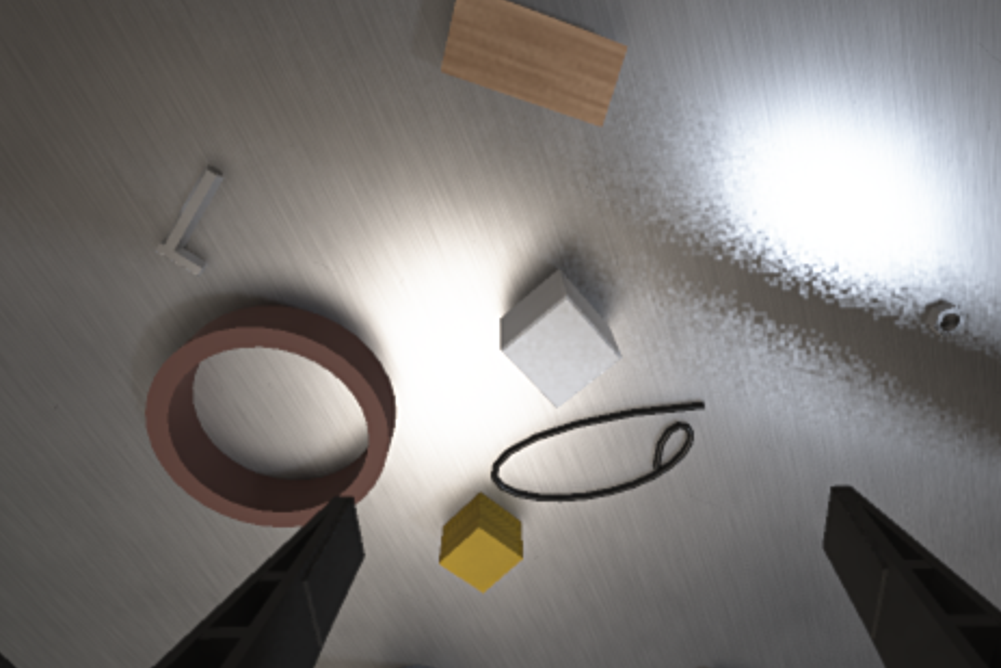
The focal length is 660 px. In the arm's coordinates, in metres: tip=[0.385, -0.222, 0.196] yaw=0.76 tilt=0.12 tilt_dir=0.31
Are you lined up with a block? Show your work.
Block: at (556, 340)
Going straight down, the gripper lands at: (553, 338)
Gap right in the picture ~ 0.001 m
Gap up in the picture ~ -0.001 m
Picture right, in the arm's axes = (cos(yaw), sin(yaw)) = (cos(0.76), sin(0.76)) = (0.725, 0.689)
Picture up, in the arm's axes = (-sin(yaw), cos(yaw)) = (-0.689, 0.725)
Move = gap right * picture right + gap up * picture up = 0.001 * (0.725, 0.689) + (-0.001) * (-0.689, 0.725) = (0.001, 0.000) m
Goal = tip + move = (0.385, -0.222) + (0.001, 0.000) = (0.386, -0.222) m
Distance to move = sqrt(0.001**2 + 0.000**2) = 0.001 m
Lined up (within 0.02 m)? 0.001 < 0.02, so yes
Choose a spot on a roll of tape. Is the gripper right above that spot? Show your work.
Roll of tape: at (225, 474)
Going straight down, the gripper lands at: (553, 338)
Gap right in the picture ~ -0.142 m
Gap up in the picture ~ -0.062 m
Picture right, in the arm's axes = (cos(yaw), sin(yaw)) = (cos(0.76), sin(0.76)) = (0.725, 0.689)
Picture up, in the arm's axes = (-sin(yaw), cos(yaw)) = (-0.689, 0.725)
Move = gap right * picture right + gap up * picture up = -0.142 * (0.725, 0.689) + (-0.062) * (-0.689, 0.725) = (-0.060, -0.143) m
Goal = tip + move = (0.385, -0.222) + (-0.060, -0.143) = (0.325, -0.365) m
Distance to move = sqrt((-0.060)**2 + (-0.143)**2) = 0.155 m
Lined up (within 0.02 m)? 0.155 >= 0.02, so no
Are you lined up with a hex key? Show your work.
Hex key: at (189, 221)
Going straight down, the gripper lands at: (553, 338)
Gap right in the picture ~ -0.130 m
Gap up in the picture ~ 0.045 m
Picture right, in the arm's axes = (cos(yaw), sin(yaw)) = (cos(0.76), sin(0.76)) = (0.725, 0.689)
Picture up, in the arm's axes = (-sin(yaw), cos(yaw)) = (-0.689, 0.725)
Move = gap right * picture right + gap up * picture up = -0.130 * (0.725, 0.689) + 0.045 * (-0.689, 0.725) = (-0.125, -0.057) m
Goal = tip + move = (0.385, -0.222) + (-0.125, -0.057) = (0.260, -0.279) m
Distance to move = sqrt((-0.125)**2 + (-0.057)**2) = 0.137 m
Lined up (within 0.02 m)? 0.137 >= 0.02, so no
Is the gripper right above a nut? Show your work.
Nut: at (950, 323)
Going straight down, the gripper lands at: (553, 338)
Gap right in the picture ~ 0.181 m
Gap up in the picture ~ -0.019 m (measured parallel to the ground, though from here the point appears above the landing spot)
Picture right, in the arm's axes = (cos(yaw), sin(yaw)) = (cos(0.76), sin(0.76)) = (0.725, 0.689)
Picture up, in the arm's axes = (-sin(yaw), cos(yaw)) = (-0.689, 0.725)
Move = gap right * picture right + gap up * picture up = 0.181 * (0.725, 0.689) + (-0.019) * (-0.689, 0.725) = (0.144, 0.111) m
Goal = tip + move = (0.385, -0.222) + (0.144, 0.111) = (0.529, -0.111) m
Distance to move = sqrt(0.144**2 + 0.111**2) = 0.182 m
Lined up (within 0.02 m)? 0.182 >= 0.02, so no
